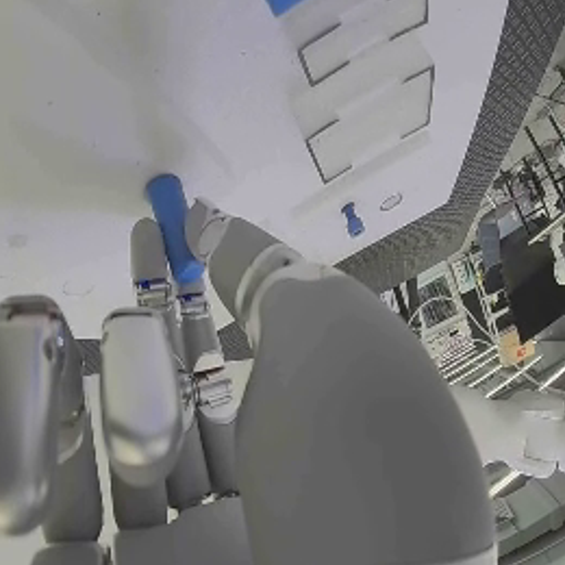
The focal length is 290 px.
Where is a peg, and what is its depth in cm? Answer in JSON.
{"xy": [168, 227], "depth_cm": 12.7}
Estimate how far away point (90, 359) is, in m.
0.29
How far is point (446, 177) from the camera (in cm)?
24.3
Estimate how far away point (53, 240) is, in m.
0.13
